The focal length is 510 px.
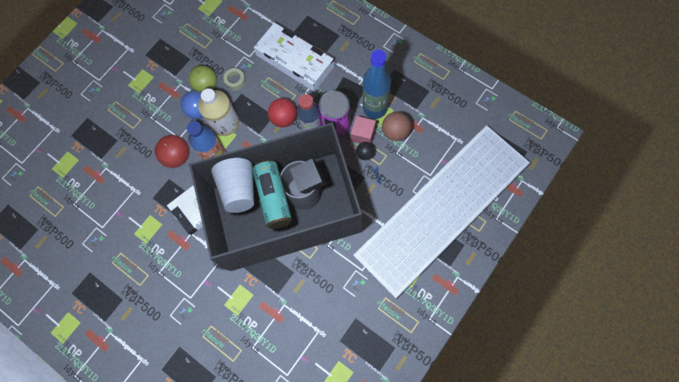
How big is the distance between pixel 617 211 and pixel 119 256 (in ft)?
5.738

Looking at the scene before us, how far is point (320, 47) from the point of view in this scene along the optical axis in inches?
50.44

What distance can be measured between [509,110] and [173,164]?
2.597 feet

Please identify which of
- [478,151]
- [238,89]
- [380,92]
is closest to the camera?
[380,92]

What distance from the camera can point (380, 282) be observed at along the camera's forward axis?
1.105 meters

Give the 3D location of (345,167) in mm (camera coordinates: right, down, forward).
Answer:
(13, -45, 1010)

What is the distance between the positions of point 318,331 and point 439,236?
333 millimetres

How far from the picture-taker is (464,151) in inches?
46.27

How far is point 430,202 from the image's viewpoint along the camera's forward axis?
3.744 ft

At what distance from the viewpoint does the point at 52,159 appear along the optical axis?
4.015 ft

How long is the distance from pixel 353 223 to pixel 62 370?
692 millimetres

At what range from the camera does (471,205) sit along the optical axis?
1136mm

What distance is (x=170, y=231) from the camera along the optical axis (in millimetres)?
1163

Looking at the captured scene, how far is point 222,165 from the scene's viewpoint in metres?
1.013

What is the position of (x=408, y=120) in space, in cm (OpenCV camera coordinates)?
(15.5, -16.0, 115.8)

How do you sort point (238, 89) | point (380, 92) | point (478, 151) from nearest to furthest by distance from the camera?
point (380, 92) < point (478, 151) < point (238, 89)

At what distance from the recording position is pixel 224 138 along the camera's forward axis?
4.010 feet

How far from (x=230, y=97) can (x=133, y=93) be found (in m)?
0.242

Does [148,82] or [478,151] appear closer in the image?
[478,151]

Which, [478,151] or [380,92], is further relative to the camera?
[478,151]

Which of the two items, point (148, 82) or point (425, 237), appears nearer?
point (425, 237)

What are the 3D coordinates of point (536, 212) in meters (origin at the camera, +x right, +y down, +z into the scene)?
(0.755, 0.083, 1.963)

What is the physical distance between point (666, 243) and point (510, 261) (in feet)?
1.916
